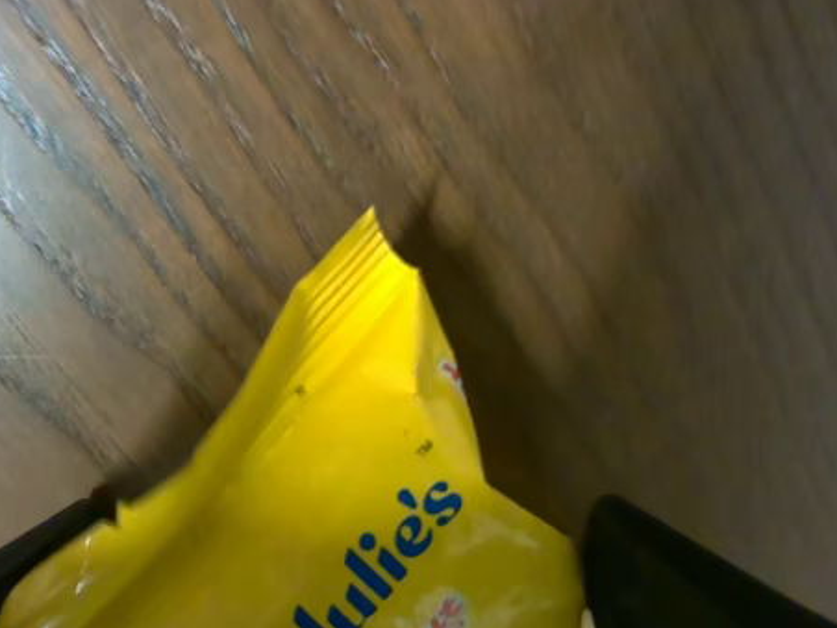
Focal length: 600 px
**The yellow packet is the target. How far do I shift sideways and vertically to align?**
0.001 metres left, then 0.015 metres up.

